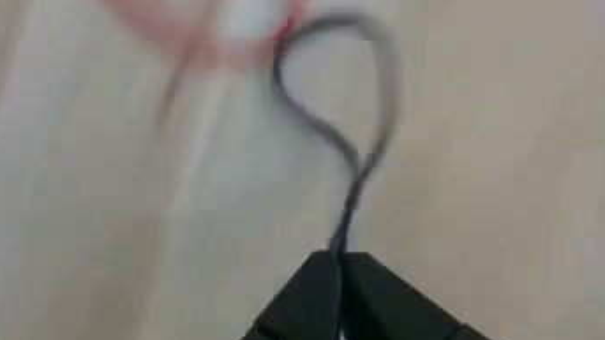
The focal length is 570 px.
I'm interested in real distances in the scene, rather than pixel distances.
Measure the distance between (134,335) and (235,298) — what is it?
0.02m

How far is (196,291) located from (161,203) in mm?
21

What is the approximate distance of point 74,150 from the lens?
125 millimetres

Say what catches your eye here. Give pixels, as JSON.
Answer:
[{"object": "thin dark band", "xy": [337, 83]}]

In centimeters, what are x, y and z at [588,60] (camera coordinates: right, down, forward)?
(6.9, -2.6, 13.9)

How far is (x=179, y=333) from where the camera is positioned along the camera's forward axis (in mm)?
122

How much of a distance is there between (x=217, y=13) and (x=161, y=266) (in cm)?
5.8

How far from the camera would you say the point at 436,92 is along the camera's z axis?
0.441 feet

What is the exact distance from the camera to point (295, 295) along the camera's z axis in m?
0.09

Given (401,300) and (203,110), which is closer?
(401,300)

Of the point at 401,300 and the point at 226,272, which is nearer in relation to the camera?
the point at 401,300

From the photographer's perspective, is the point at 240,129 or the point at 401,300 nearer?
the point at 401,300

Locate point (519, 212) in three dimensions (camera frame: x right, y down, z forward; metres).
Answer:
(0.050, 0.010, 0.133)

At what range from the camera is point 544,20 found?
13.9 centimetres

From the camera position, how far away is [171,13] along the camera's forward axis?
0.13 metres

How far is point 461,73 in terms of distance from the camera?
13.6 cm

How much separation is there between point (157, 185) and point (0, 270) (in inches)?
1.46

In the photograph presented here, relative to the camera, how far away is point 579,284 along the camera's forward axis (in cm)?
13.2
